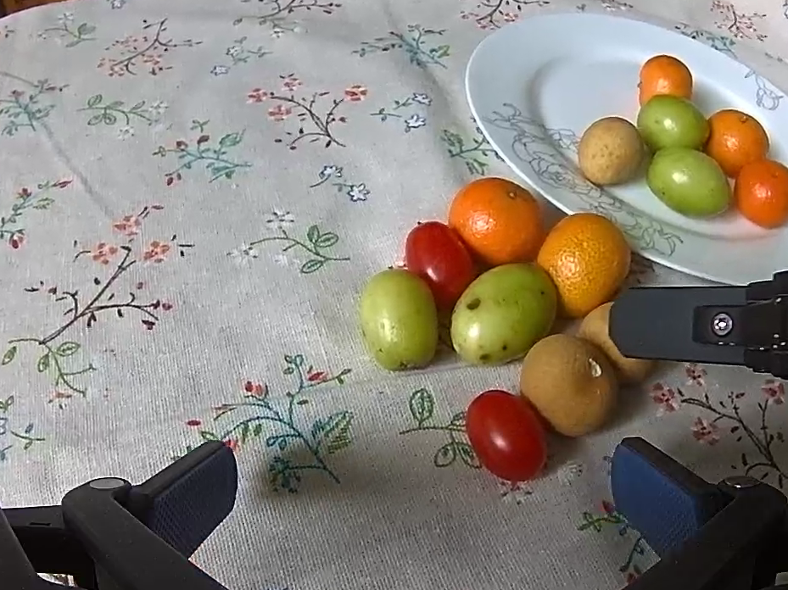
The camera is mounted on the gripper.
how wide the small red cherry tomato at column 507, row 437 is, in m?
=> 0.020 m.
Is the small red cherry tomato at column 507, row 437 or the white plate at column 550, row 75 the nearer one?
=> The small red cherry tomato.
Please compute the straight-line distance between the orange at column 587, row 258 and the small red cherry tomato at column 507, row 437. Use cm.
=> 6.6 cm.
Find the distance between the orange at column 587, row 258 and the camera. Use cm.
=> 19.8 cm.
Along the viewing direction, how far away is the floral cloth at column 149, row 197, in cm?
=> 22.8 cm.
